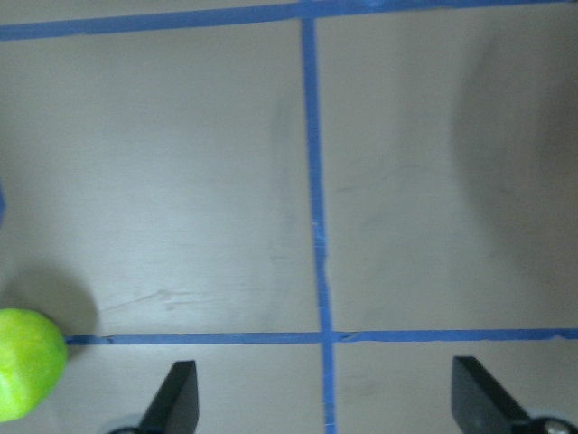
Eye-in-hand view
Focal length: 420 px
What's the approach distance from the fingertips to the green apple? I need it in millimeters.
148mm
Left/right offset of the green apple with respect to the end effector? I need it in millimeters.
206mm left
